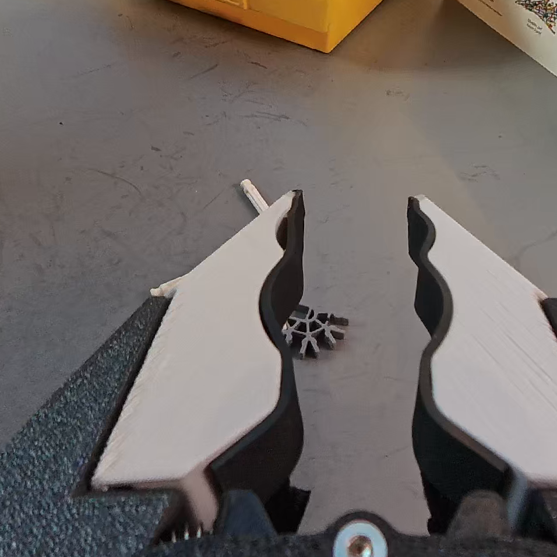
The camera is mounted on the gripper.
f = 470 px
Operator: Which one is more distant from the lens: the spot at pixel (472, 486) or the spot at pixel (435, 256)?
Robot: The spot at pixel (435, 256)
Operator: Is the distance from the camera to the spot at pixel (128, 179) smaller than the distance from the camera to the spot at pixel (257, 38)?
Robot: Yep
Operator: What's the range from the camera to the spot at pixel (228, 329)? (in millimeters)
Robot: Approx. 91mm
Operator: Report the point-to-point distance between the spot at pixel (435, 256) and the spot at pixel (128, 179). (in millimeters)
Robot: Approx. 208mm
